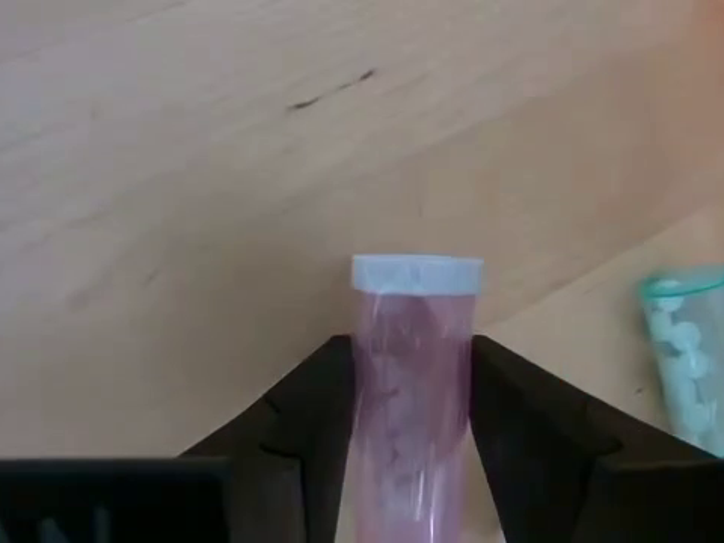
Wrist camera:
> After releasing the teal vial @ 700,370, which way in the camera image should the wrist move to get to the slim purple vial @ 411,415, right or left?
Left
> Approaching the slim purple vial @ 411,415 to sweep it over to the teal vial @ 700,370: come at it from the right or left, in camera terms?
Left
